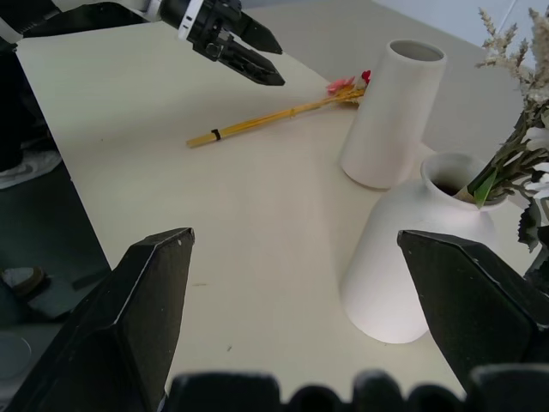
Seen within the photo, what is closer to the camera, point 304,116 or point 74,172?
point 74,172

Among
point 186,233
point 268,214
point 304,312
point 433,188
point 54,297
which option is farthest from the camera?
point 54,297

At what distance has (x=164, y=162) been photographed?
38.9cm

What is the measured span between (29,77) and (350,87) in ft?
1.55

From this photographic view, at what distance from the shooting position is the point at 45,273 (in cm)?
101.8

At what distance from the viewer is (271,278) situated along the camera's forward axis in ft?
0.96

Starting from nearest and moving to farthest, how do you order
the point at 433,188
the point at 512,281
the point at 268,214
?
the point at 512,281
the point at 433,188
the point at 268,214

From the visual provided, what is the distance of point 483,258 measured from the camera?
0.07 metres

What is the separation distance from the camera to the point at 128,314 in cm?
5.9

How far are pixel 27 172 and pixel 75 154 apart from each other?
105.8cm

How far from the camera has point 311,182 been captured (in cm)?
38.2

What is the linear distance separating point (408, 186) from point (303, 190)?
6.68 inches

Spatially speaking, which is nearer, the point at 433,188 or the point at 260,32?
the point at 433,188

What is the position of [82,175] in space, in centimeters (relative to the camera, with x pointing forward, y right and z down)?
(36.6, -20.3, -3.2)

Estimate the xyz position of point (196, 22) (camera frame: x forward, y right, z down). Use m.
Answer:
(0.330, -0.071, -0.178)

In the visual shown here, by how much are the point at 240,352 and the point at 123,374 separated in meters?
0.20

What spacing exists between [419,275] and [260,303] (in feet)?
0.65

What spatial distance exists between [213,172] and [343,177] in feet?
0.49

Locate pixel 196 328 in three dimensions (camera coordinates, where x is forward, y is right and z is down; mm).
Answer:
(258, -56, 94)

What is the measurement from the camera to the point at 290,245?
32.0 cm

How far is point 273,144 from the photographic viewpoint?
1.395ft

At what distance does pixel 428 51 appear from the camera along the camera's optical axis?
12.11 inches

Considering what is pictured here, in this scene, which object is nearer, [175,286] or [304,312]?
[175,286]
